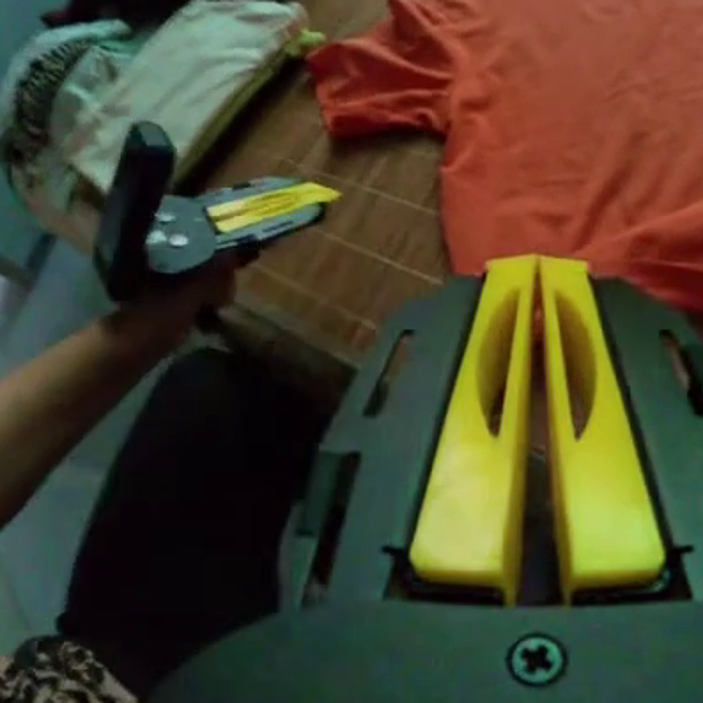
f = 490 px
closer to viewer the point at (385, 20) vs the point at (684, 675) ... point at (684, 675)
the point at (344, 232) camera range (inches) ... 19.0
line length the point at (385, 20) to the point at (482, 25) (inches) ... 5.5
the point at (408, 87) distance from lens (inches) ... 19.5
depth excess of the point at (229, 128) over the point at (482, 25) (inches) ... 4.6
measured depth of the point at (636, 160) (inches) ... 14.2
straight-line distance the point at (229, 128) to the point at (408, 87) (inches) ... 9.7
